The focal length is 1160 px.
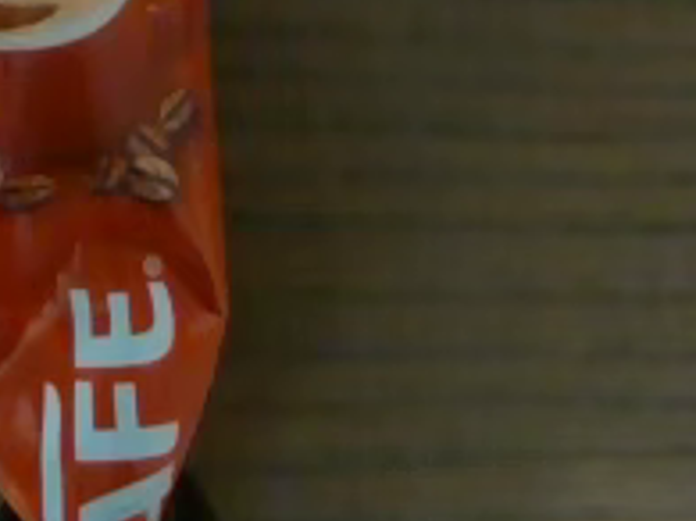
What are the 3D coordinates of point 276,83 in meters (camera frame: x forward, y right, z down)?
(0.089, -0.006, -0.014)

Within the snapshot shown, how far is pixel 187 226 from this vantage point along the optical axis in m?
0.074

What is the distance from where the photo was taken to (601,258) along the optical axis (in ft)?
0.334

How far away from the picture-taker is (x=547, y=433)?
0.106 meters

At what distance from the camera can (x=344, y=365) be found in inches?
3.89

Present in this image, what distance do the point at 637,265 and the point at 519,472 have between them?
0.020 meters

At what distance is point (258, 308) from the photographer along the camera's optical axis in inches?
3.74

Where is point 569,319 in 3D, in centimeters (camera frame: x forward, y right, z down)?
(10.3, 1.7, 0.5)

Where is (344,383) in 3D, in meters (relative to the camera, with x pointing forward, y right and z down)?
(0.099, -0.001, 0.010)

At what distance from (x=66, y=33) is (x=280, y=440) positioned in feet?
0.145

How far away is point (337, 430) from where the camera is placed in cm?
10.1

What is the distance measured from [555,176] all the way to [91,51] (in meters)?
0.044

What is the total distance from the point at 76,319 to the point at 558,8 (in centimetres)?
4.6

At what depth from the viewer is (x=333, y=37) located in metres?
0.089

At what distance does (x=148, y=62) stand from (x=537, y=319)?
45 millimetres

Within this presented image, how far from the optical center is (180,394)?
0.244 ft

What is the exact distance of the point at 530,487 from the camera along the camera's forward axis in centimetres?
10.7
